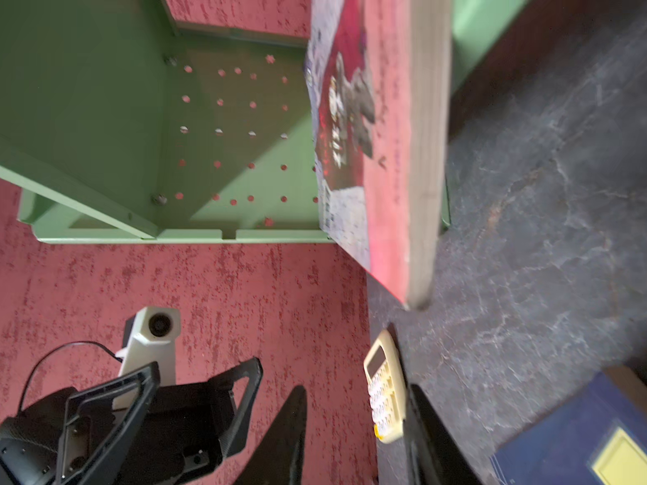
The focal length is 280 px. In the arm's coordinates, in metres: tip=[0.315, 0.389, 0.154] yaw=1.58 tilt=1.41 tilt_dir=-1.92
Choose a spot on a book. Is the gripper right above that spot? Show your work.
Book: pixel (376, 66)
Going straight down, the gripper lands at: (621, 374)
Offset right in the image: about 0.005 m (measured parallel to the ground, though from here the point appears left of the landing spot)
Offset up in the image: about 0.099 m
Image right, in the arm's axes = (cos(yaw), sin(yaw)) = (cos(1.58), sin(1.58)) = (-0.009, 1.000)
Image up, in the arm's axes = (-sin(yaw), cos(yaw)) = (-1.000, -0.009)
Move = offset right * image right + offset up * image up = 0.005 * (-0.009, 1.000) + 0.099 * (-1.000, -0.009) = (-0.099, 0.004) m
Target = tip + move = (0.315, 0.389) + (-0.099, 0.004) = (0.216, 0.393) m
Length of the move = sqrt((-0.099)^2 + 0.004^2) = 0.099 m
Lined up (within 0.02 m)? 0.099 >= 0.02, so no
